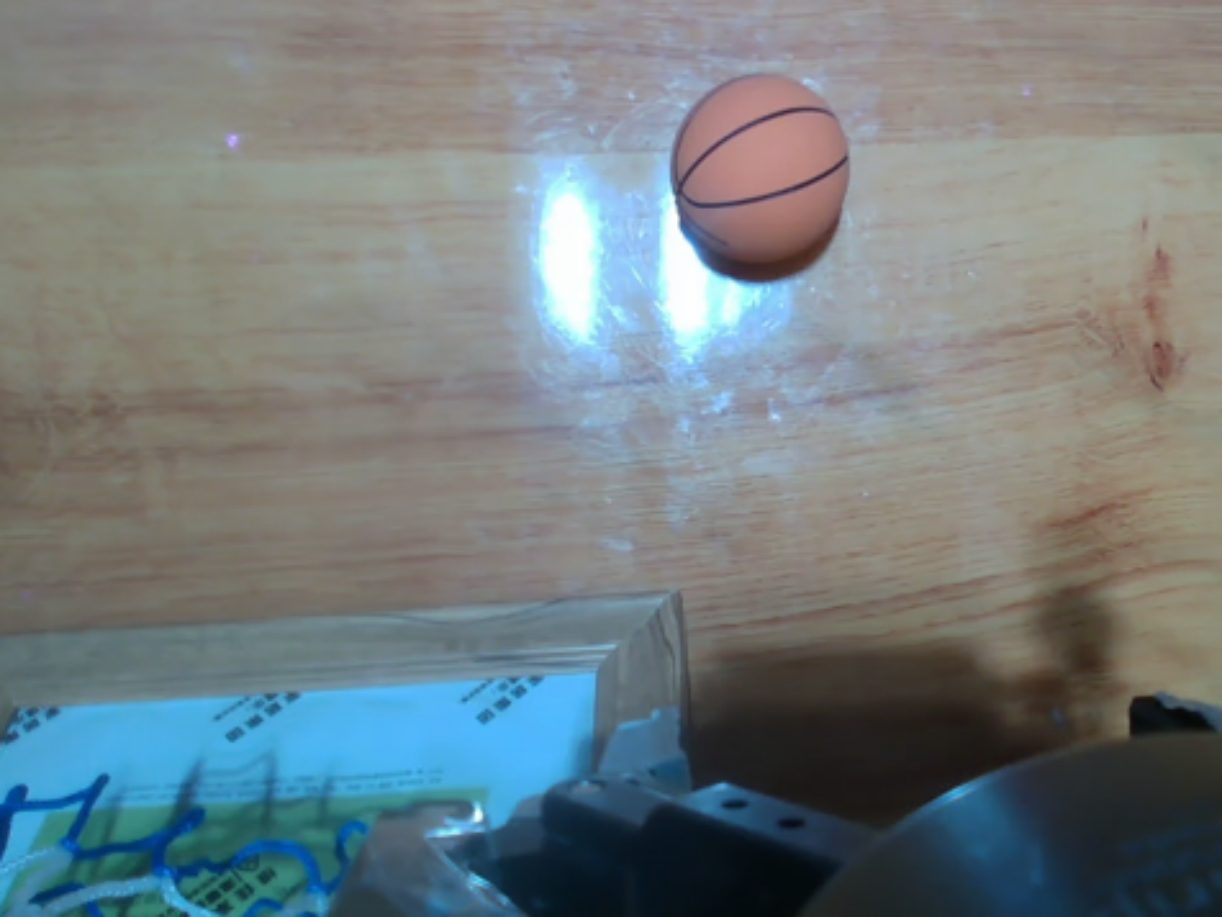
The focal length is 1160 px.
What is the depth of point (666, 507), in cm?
42.5
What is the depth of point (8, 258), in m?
0.424
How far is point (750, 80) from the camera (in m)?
0.376
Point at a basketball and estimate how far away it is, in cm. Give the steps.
Location: (763, 160)
Edges: (759, 75), (759, 263)
Apparent size = 263 - 75 = 188 px
Physical size: about 5.9 cm
Distance = focal length * physical size / apparent size = 1160 * 5.9 / 188 = 36.4 cm
